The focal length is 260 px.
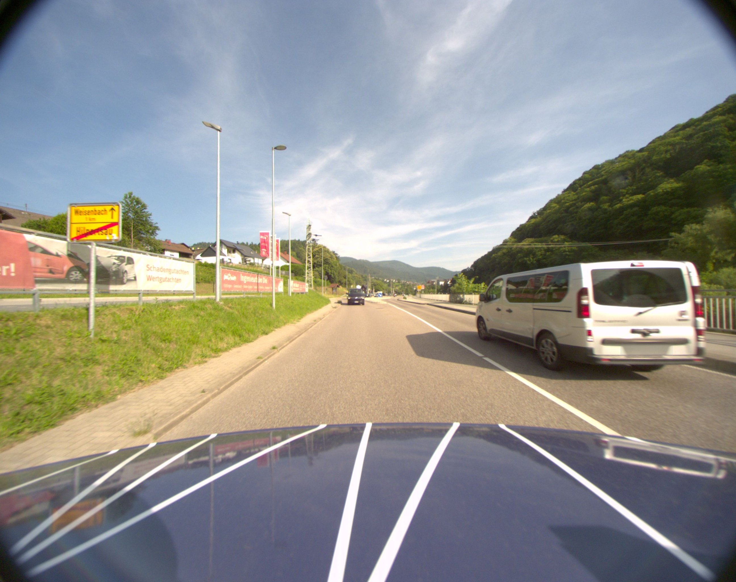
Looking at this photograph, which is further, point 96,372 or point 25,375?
point 96,372

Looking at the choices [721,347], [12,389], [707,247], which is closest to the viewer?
[721,347]

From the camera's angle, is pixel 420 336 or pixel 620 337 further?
pixel 420 336

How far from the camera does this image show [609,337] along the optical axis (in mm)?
3509

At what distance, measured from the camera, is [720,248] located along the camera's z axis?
5165 cm

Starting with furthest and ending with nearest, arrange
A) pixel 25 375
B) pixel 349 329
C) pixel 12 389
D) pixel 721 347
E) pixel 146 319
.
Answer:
pixel 349 329
pixel 146 319
pixel 25 375
pixel 12 389
pixel 721 347

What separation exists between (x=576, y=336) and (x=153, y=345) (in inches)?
305

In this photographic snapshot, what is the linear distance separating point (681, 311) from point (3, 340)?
27.6 feet

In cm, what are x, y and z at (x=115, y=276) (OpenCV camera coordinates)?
(-534, -37, 542)

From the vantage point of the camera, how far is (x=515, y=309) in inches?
235

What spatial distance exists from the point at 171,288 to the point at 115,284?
5.43 feet

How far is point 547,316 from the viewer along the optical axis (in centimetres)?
471

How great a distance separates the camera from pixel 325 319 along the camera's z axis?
50.2 ft

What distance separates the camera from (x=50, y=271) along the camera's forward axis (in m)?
4.30

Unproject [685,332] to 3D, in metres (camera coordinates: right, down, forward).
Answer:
(3.43, 0.41, 2.80)

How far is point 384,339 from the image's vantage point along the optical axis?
29.4 feet

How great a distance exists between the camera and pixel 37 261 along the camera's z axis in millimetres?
4148

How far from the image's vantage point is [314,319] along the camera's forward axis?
14.5m

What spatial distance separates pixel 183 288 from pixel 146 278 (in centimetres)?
135

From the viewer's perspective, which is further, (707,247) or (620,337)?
(707,247)

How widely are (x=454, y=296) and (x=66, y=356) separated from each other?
102ft

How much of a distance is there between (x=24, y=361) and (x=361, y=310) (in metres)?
18.7

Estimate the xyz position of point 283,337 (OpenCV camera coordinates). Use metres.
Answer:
(-3.08, 1.55, 9.29)
